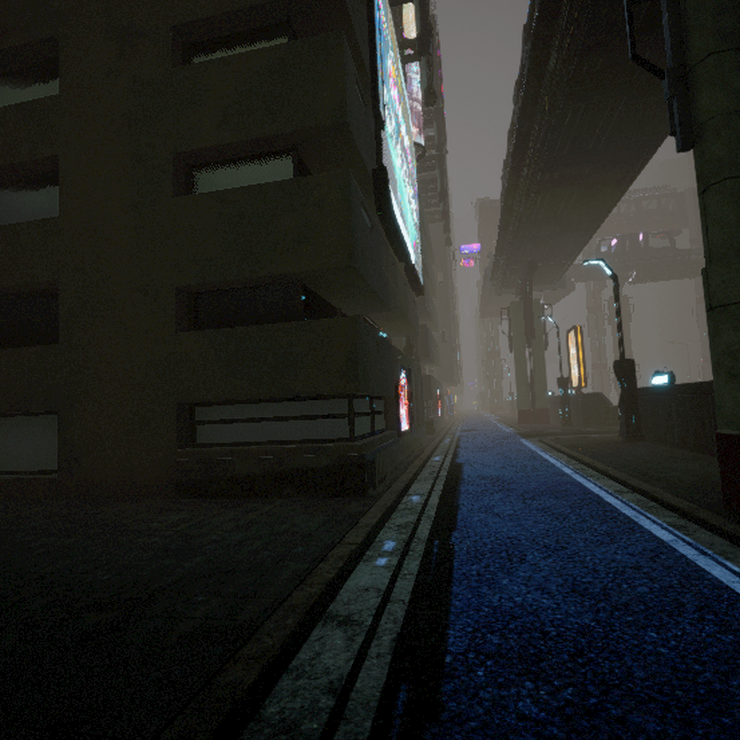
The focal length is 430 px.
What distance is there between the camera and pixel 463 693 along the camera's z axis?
2.49m

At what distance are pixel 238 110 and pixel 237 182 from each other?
4.70ft

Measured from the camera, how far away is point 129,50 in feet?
33.4

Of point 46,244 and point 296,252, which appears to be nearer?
point 296,252

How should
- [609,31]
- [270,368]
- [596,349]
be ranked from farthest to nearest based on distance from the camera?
[596,349], [609,31], [270,368]

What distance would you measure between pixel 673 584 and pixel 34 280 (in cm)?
1305

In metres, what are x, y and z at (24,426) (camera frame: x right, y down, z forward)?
(-8.48, 1.40, 10.79)

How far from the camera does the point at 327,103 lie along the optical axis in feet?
29.4

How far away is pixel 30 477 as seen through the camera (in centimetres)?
1006

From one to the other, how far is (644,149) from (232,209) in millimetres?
15932

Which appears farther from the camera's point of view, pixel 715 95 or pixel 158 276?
pixel 158 276

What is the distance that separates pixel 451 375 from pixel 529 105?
97.7 feet

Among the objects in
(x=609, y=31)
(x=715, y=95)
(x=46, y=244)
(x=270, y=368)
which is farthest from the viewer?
(x=609, y=31)

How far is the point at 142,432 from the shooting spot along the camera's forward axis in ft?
30.6

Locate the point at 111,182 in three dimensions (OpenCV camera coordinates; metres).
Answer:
(-5.86, -4.25, 10.01)

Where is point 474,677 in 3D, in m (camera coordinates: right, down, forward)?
(0.66, 1.94, 2.64)

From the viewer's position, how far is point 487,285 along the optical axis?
4692cm

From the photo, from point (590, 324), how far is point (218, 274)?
69054 mm

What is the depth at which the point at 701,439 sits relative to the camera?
11.3 meters

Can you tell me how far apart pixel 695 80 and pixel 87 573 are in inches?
407

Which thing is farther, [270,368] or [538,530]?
[270,368]

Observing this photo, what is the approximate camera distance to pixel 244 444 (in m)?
9.21

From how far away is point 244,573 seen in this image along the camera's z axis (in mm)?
4533
